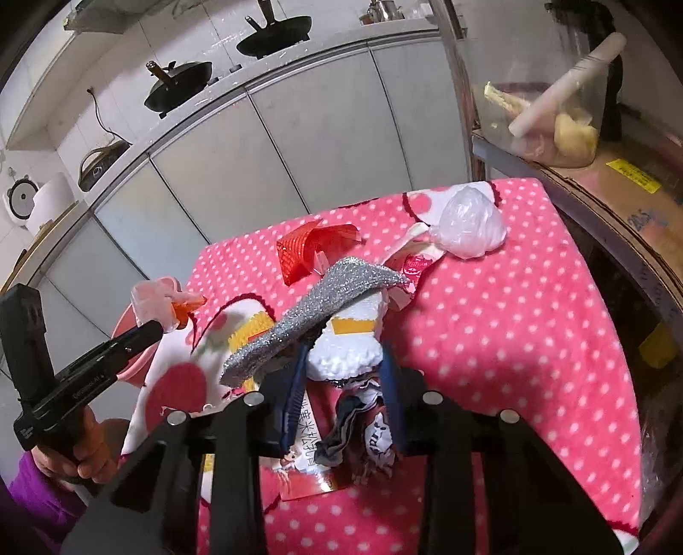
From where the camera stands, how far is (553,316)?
0.16 m

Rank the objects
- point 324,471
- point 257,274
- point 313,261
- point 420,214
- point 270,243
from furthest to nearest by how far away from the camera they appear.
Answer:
point 270,243
point 257,274
point 420,214
point 313,261
point 324,471

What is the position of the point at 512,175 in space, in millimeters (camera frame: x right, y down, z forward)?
(248, -153, 301)

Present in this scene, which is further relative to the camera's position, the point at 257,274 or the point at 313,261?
the point at 257,274

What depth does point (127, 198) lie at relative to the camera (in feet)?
2.25

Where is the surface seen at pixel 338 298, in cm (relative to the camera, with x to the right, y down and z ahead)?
(-0.2, 0.9, 14.5)

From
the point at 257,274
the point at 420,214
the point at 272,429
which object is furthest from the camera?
the point at 257,274

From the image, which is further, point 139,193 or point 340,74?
point 139,193

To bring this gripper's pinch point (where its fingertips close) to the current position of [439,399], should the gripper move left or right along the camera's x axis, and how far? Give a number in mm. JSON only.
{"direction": "right", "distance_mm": 31}

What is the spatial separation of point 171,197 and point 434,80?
0.99m

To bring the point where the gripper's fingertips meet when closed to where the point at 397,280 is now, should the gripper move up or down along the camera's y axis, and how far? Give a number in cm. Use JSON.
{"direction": "up", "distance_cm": 3.7}

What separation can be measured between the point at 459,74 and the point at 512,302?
1.182ft

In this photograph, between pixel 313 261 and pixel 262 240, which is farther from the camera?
pixel 262 240

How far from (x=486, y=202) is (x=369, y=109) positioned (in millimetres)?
697

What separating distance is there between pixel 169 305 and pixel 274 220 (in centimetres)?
76.8

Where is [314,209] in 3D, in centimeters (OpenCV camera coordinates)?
(-9.9, -25.5, 91.8)

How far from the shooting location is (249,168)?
0.76 m

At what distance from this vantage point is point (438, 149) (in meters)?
0.83

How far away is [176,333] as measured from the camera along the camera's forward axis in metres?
0.30

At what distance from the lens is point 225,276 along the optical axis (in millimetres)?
342

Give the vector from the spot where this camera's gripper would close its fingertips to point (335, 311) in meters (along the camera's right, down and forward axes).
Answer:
(-0.005, -0.020, 0.013)

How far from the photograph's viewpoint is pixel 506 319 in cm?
17.7

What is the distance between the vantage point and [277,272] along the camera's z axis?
1.010 feet

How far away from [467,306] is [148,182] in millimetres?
985

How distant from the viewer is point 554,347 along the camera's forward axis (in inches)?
5.63

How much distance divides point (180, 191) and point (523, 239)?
0.95 metres

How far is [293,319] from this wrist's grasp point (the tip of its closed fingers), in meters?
0.03
